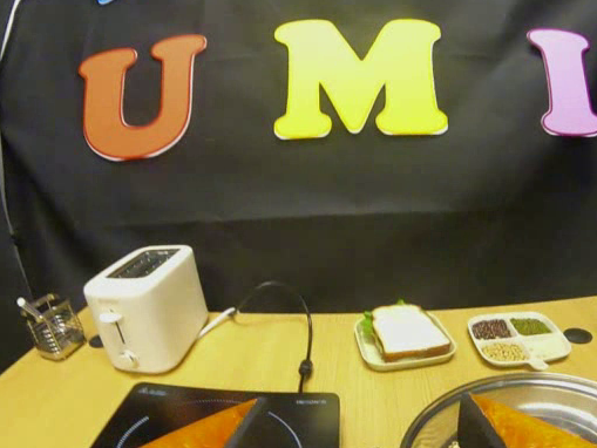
For this image, determine the depth of the white toaster at pixel (x=146, y=307). Answer: About 471 mm.
Tell me if the wooden table at pixel (x=386, y=379) is nearer to the camera than 210 mm. Return a boolean. Answer: False
Quick one: the steel pot at pixel (x=561, y=404) nearer the lens than the sandwich at pixel (x=407, y=336)? Return a boolean. Answer: True
how about the spot at pixel (x=587, y=80), is it farther than 340 mm from the camera
Return a boolean. Answer: True
